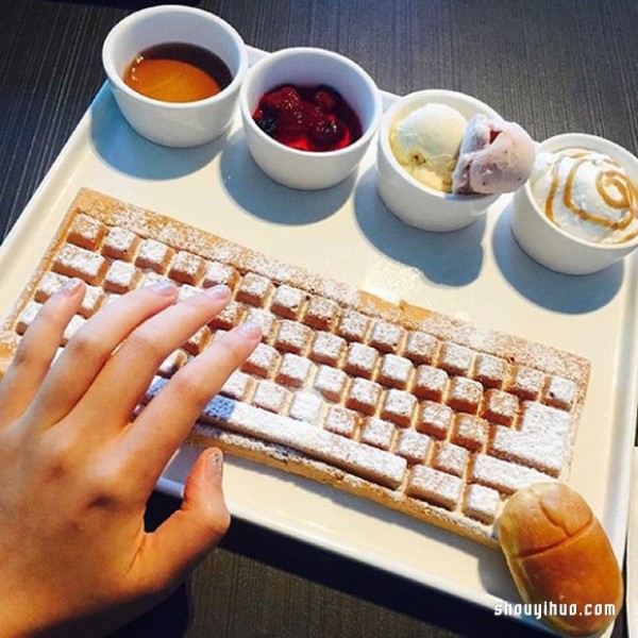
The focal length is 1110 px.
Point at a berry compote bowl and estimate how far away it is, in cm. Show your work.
Location: (308, 116)
Endpoints: (292, 48), (324, 187)
Apparent size = sqrt((324 - 292)^2 + (187 - 48)^2) = 143 px
True size ≈ 8.0 cm
Distance from the camera = focal length * true size / apparent size = 1110 * 8.0 / 143 = 62.1 cm
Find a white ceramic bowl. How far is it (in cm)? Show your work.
Location: (172, 113)
Endpoints: (150, 7), (201, 144)
Apparent size = sqrt((201 - 150)^2 + (144 - 7)^2) = 146 px
True size ≈ 8.2 cm
Distance from the camera = focal length * true size / apparent size = 1110 * 8.2 / 146 = 62.3 cm
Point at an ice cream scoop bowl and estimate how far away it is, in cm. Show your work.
Location: (416, 192)
Endpoints: (420, 90), (431, 230)
Apparent size = sqrt((431 - 420)^2 + (230 - 90)^2) = 140 px
True size ≈ 7.7 cm
Distance from the camera = focal length * true size / apparent size = 1110 * 7.7 / 140 = 61.0 cm
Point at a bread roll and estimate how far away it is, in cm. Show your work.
Location: (560, 558)
Endpoints: (524, 489), (600, 632)
Apparent size = sqrt((600 - 524)^2 + (632 - 489)^2) = 162 px
True size ≈ 7.7 cm
Distance from the camera = focal length * true size / apparent size = 1110 * 7.7 / 162 = 52.8 cm
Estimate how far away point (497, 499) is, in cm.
54.7
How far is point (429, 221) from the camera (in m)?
0.620
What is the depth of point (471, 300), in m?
0.614
